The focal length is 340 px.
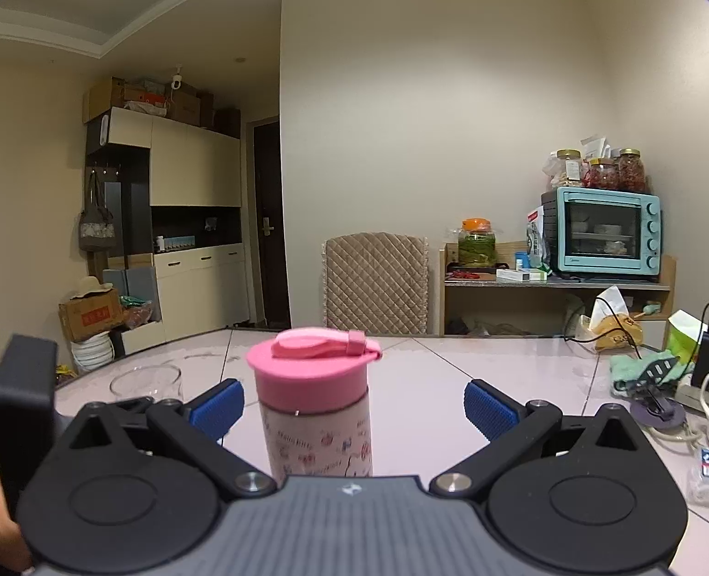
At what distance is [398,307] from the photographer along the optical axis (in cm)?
135.2

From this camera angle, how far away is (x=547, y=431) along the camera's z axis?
7.4 centimetres

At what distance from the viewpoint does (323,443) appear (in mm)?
216

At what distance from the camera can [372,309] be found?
4.508ft

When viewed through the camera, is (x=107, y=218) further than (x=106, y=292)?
Yes

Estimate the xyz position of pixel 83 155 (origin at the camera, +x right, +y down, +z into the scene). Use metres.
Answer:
(-1.955, -0.993, 1.764)

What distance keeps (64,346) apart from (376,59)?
2.526 m

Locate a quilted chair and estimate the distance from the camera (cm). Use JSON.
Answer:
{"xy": [375, 281], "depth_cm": 136.7}

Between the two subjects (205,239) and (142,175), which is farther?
(205,239)

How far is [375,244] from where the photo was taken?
1.362 m

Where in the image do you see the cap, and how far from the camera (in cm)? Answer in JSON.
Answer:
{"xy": [311, 376], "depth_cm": 20.7}

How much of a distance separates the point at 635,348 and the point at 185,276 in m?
2.752

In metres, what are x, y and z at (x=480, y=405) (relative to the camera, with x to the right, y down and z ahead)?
(0.047, 0.043, 0.116)

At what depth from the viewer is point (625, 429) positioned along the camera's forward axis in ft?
0.210

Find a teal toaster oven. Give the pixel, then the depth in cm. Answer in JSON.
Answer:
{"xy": [602, 230], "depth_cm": 100.2}

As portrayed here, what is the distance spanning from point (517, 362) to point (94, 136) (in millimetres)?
2705

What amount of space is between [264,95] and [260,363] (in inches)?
130.36

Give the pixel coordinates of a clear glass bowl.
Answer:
(144, 382)

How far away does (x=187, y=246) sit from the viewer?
2803 millimetres

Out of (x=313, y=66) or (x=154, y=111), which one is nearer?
(x=313, y=66)

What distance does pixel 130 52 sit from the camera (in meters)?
1.527
